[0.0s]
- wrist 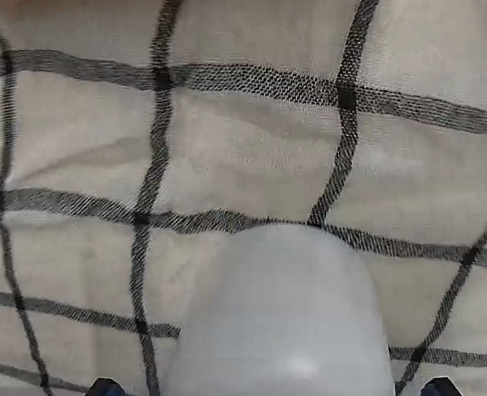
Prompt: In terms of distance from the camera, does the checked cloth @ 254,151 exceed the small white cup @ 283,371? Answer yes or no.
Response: Yes

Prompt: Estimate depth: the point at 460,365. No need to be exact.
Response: 14cm

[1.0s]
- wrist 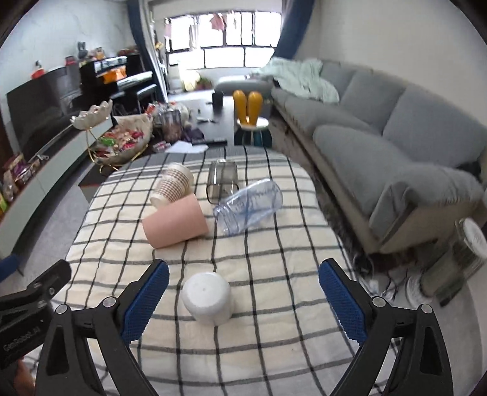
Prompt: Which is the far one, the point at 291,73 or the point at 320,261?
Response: The point at 291,73

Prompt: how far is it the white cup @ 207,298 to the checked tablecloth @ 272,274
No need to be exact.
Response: 13cm

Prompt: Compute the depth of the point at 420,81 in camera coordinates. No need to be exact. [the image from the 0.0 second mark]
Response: 10cm

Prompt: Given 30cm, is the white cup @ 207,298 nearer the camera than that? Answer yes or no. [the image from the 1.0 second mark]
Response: Yes

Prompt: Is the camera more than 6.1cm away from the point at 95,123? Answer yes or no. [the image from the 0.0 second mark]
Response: Yes

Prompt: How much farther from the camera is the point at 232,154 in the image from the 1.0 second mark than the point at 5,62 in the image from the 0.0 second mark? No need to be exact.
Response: 47cm

